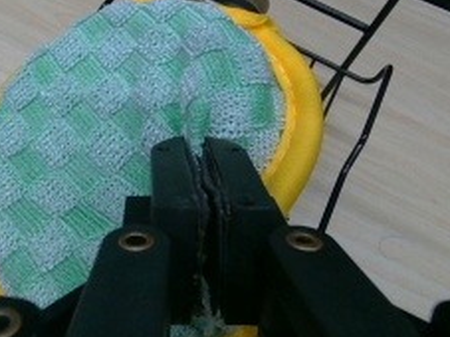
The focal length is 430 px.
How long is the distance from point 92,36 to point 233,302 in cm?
9.4

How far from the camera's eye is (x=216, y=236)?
81 mm

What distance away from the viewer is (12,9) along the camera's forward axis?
0.27 meters

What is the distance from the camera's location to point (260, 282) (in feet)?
0.26

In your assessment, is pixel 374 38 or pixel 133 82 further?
pixel 374 38

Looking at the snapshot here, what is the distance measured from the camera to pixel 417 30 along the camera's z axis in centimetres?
34.4

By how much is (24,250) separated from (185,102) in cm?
6.0

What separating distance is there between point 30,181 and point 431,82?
288mm

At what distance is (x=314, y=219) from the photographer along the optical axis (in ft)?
0.80

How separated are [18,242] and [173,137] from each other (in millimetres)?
52

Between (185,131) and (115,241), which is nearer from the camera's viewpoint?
(115,241)

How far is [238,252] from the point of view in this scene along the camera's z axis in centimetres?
7.9

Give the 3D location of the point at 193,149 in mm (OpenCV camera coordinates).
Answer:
(-8, -5, 111)

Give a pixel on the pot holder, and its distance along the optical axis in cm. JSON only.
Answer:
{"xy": [133, 137], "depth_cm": 11.5}

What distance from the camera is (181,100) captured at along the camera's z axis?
11.9 cm

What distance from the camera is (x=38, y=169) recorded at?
11.7 centimetres

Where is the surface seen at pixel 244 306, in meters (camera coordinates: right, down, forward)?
(0.003, 0.025, 0.081)

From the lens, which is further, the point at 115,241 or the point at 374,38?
the point at 374,38
